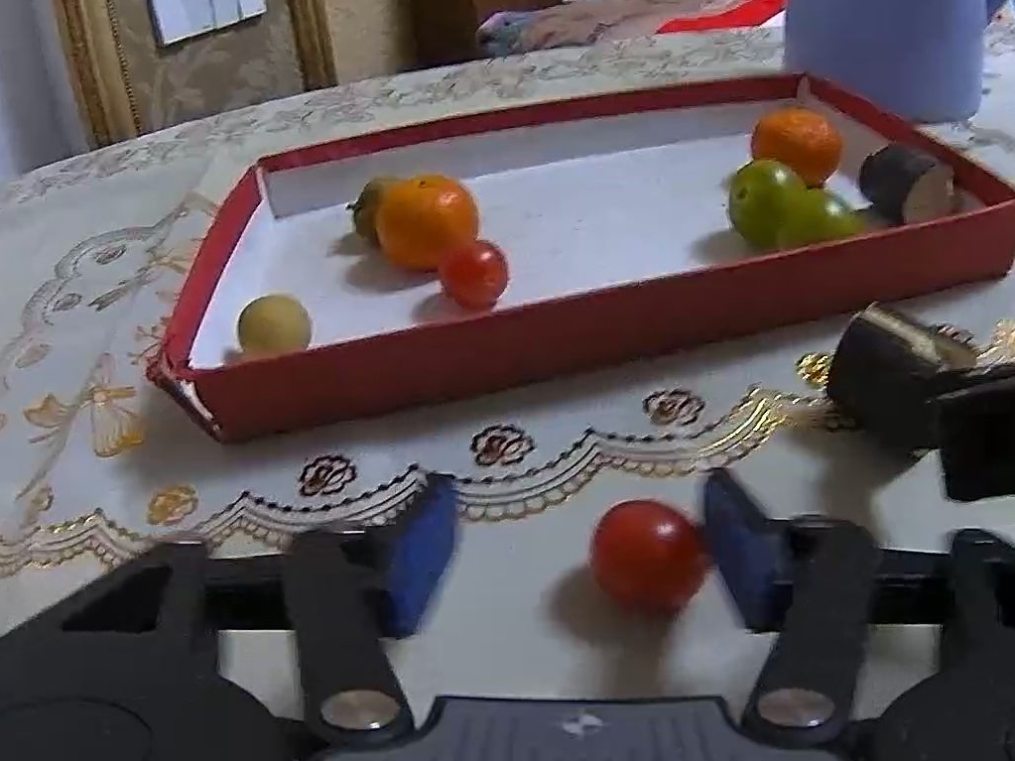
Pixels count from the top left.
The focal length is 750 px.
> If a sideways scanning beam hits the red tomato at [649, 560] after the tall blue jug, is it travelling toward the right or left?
left
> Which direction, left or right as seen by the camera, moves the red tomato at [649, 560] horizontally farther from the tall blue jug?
left
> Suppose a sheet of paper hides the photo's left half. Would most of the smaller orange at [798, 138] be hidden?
no
